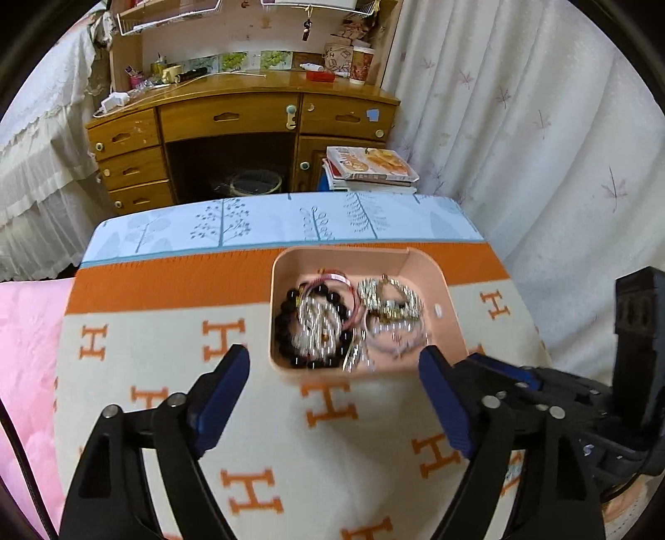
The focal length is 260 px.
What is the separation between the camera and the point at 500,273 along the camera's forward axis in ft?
1.14

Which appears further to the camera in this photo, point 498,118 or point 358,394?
point 498,118

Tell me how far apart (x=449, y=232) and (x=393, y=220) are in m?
0.10

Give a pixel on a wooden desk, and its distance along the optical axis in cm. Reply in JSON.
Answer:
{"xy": [249, 121], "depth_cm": 69.8}

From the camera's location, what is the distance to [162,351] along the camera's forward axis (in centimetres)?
21.0

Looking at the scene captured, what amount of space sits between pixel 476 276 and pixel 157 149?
1.02 m

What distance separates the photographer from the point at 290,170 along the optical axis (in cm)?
97.0

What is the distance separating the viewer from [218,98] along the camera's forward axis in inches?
23.84

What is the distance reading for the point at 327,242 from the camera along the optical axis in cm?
32.8

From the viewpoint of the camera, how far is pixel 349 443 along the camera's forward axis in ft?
0.63

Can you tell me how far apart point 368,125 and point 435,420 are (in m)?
0.90

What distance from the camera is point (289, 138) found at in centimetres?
86.1

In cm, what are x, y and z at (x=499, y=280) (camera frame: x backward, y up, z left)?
(-33.8, 0.2, -26.3)

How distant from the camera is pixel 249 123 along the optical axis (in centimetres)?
70.6

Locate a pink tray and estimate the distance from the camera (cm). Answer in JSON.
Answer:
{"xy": [453, 320], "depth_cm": 23.0}

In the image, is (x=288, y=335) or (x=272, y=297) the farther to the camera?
(x=288, y=335)

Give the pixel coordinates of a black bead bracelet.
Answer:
(287,324)

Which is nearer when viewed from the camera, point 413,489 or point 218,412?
point 218,412

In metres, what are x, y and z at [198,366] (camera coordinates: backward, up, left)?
(-0.210, -0.080, 0.126)

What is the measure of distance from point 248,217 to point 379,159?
54.0 cm

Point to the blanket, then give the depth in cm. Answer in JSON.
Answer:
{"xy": [166, 341], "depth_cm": 21.7}

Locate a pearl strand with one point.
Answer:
(314, 328)
